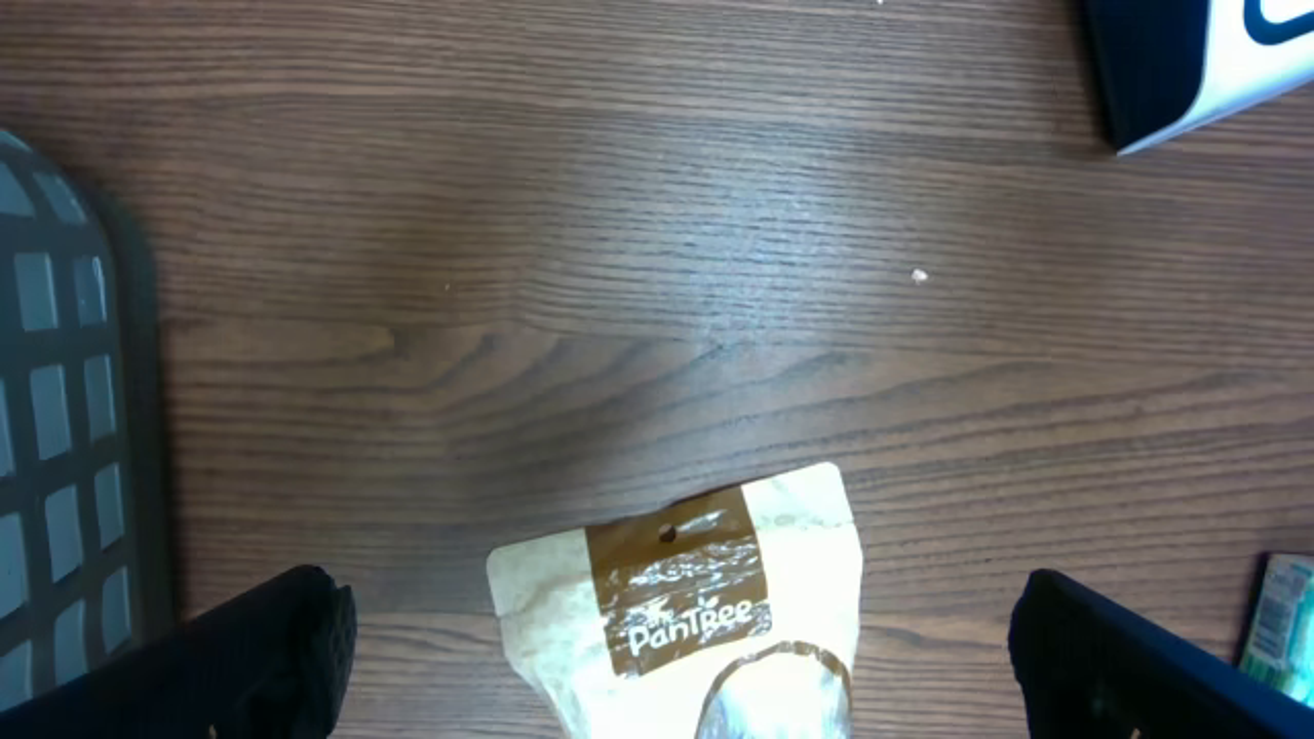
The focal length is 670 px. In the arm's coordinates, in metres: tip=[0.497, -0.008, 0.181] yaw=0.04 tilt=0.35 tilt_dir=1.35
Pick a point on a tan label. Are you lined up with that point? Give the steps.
Tan label: at (678, 555)
Spot straight below the gripper: (615, 398)
Offset right in the picture ≈ 0.025 m
Offset up in the picture ≈ -0.063 m
Picture right, in the arm's axes = (cos(yaw), sin(yaw)) = (cos(0.04), sin(0.04)) = (0.999, 0.040)
Picture up, in the arm's axes = (-sin(yaw), cos(yaw)) = (-0.040, 0.999)
Move = offset right × picture right + offset up × picture up = 0.025 × (0.999, 0.040) + (-0.063) × (-0.040, 0.999) = (0.027, -0.062) m
Target = tip + move = (0.497, -0.008) + (0.027, -0.062) = (0.524, -0.070) m
Distance to move = √(0.027² + (-0.062)²) = 0.068 m
Lined up (within 0.02 m)? 0.068 ≥ 0.02, so no
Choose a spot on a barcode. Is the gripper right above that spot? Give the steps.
Barcode: at (1276, 612)
Spot straight below the gripper: (615, 398)
Offset right in the picture ≈ 0.299 m
Offset up in the picture ≈ -0.097 m
Picture right, in the arm's axes = (cos(yaw), sin(yaw)) = (cos(0.04), sin(0.04)) = (0.999, 0.040)
Picture up, in the arm's axes = (-sin(yaw), cos(yaw)) = (-0.040, 0.999)
Move = offset right × picture right + offset up × picture up = 0.299 × (0.999, 0.040) + (-0.097) × (-0.040, 0.999) = (0.303, -0.085) m
Target = tip + move = (0.497, -0.008) + (0.303, -0.085) = (0.800, -0.093) m
Distance to move = √(0.303² + (-0.085)²) = 0.315 m
Lined up (within 0.02 m)? 0.315 ≥ 0.02, so no
